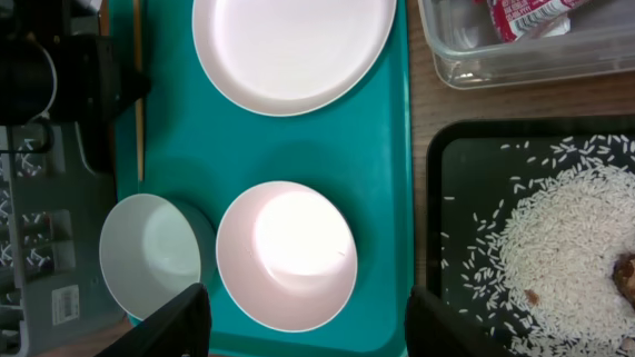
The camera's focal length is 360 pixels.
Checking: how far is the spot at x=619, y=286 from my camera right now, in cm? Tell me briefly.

24.5 cm from the camera.

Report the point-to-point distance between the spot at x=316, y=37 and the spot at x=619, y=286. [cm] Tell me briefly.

28.7 cm or so.

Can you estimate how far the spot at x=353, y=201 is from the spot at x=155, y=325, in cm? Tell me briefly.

Roughly 25.1 cm in a straight line.

